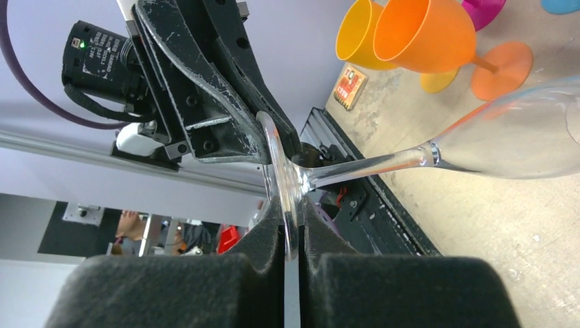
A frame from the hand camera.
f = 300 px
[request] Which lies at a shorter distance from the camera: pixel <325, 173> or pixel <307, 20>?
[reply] Pixel <325, 173>
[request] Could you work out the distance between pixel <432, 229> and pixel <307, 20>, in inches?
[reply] 22.3 in
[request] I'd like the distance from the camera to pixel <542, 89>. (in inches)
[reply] 5.8 in
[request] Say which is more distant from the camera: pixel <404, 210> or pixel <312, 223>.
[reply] Pixel <404, 210>
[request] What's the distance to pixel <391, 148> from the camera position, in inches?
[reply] 20.8 in
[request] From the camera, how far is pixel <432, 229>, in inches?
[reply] 16.2 in
